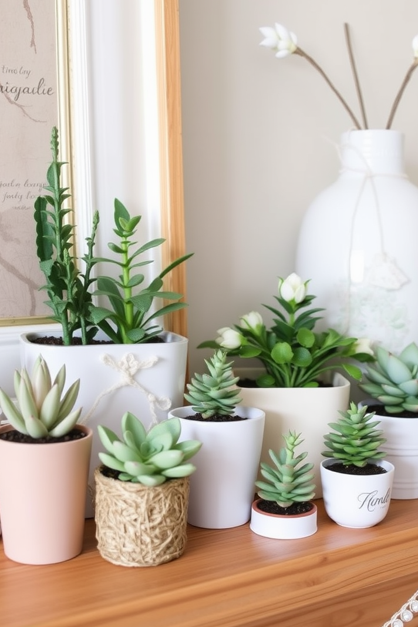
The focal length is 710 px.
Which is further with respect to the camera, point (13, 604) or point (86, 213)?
point (86, 213)

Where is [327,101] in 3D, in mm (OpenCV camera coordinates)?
(139, -248, 850)

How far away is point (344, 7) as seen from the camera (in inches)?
33.6

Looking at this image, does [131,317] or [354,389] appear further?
[354,389]

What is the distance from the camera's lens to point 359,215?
0.73 m

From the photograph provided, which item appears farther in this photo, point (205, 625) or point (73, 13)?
point (73, 13)

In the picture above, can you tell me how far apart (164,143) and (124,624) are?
43cm

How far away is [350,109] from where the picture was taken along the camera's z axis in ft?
2.84

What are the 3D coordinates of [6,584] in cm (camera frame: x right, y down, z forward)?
(-13, 18, 45)

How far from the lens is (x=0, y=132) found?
63cm

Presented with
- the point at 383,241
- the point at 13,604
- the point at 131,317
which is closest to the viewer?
the point at 13,604

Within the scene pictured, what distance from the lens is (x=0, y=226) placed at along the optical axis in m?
0.64

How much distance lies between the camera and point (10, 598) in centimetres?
43

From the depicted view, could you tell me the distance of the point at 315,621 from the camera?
24.4 inches

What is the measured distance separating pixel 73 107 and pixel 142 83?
7 centimetres

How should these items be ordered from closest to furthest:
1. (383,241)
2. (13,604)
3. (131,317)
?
(13,604) → (131,317) → (383,241)

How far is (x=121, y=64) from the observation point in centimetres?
67

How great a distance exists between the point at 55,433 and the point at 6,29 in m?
0.37

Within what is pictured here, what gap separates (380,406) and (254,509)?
193 mm

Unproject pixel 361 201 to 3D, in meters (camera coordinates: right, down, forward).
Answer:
(0.16, -0.11, 0.74)

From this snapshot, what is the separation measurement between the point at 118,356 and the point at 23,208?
0.58ft

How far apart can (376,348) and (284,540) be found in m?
0.23

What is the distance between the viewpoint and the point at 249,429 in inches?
21.4
